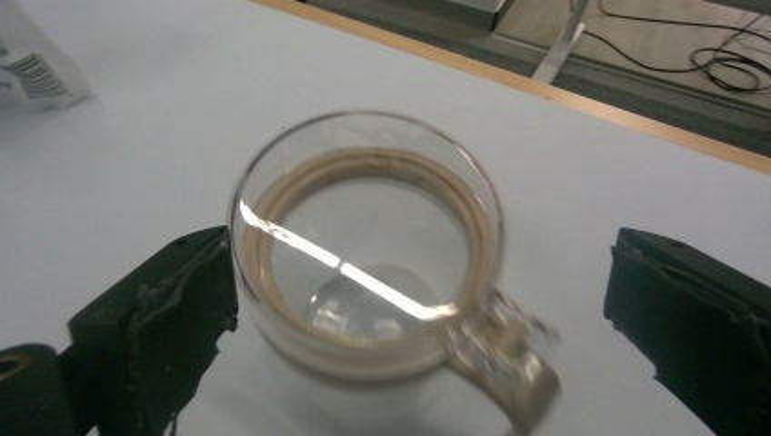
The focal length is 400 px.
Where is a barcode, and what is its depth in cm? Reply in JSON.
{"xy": [40, 82], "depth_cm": 26.9}
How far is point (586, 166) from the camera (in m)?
0.265
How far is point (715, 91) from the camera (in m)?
1.382
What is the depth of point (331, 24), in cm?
38.5
